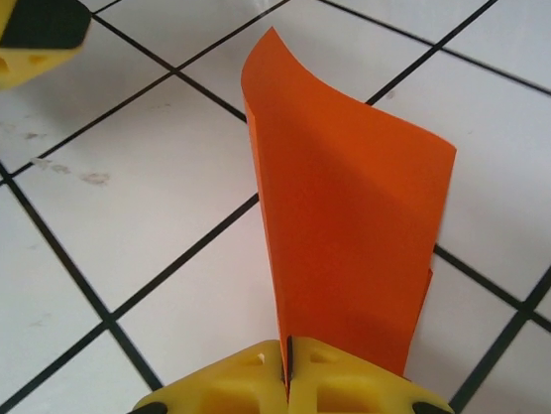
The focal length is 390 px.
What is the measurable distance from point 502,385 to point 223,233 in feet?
0.347

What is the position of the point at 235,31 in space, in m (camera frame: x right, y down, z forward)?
(-0.024, -0.105, 0.236)

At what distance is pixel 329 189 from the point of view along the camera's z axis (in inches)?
6.00

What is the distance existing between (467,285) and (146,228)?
0.123 metres

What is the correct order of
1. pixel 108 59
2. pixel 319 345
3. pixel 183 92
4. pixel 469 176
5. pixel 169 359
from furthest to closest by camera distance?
pixel 108 59, pixel 183 92, pixel 469 176, pixel 169 359, pixel 319 345

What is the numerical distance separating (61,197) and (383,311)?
14.6 cm

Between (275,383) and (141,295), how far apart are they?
0.295ft

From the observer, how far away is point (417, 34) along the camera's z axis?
21.2 centimetres

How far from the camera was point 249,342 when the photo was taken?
12.9 centimetres

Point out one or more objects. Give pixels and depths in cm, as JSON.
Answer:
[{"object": "paper", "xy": [350, 213], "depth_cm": 14.7}]

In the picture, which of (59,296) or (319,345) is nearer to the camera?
(319,345)

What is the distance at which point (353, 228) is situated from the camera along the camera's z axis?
0.473 ft

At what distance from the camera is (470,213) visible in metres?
0.146

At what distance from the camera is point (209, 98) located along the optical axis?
0.202 m

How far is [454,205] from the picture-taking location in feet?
0.488

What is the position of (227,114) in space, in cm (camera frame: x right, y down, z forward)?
(-2.4, -4.5, 19.4)

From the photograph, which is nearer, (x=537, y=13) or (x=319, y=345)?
(x=319, y=345)

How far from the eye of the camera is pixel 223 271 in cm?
14.5
